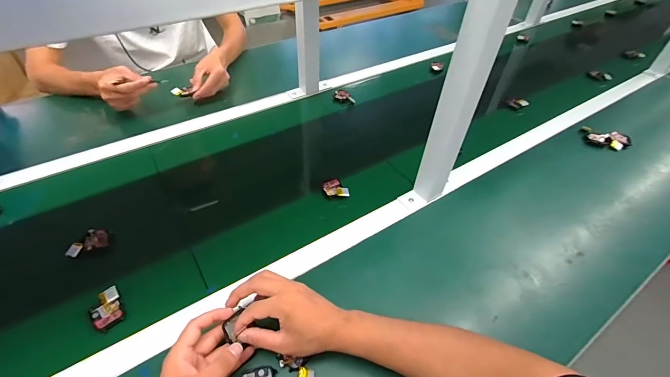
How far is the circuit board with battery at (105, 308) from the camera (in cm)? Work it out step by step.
Edge pixels: (89, 317), (120, 296)
Physical size ~ 5.1 cm
Apparent size = sqrt((120 - 89)**2 + (317 - 296)**2) = 37 px
Focal length ~ 330 px
Depth = focal length * physical size / apparent size = 330 * 5.1 / 37 = 45.5 cm
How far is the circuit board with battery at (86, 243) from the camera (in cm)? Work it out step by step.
Edge pixels: (65, 252), (110, 237)
Physical size ~ 7.5 cm
Apparent size = sqrt((110 - 65)**2 + (252 - 237)**2) = 47 px
Depth = focal length * physical size / apparent size = 330 * 7.5 / 47 = 52.7 cm
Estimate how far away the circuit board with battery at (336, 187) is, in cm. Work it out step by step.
Edge pixels: (322, 188), (348, 189)
Physical size ~ 4.9 cm
Apparent size = sqrt((348 - 322)**2 + (189 - 188)**2) = 26 px
Depth = focal length * physical size / apparent size = 330 * 4.9 / 26 = 62.2 cm
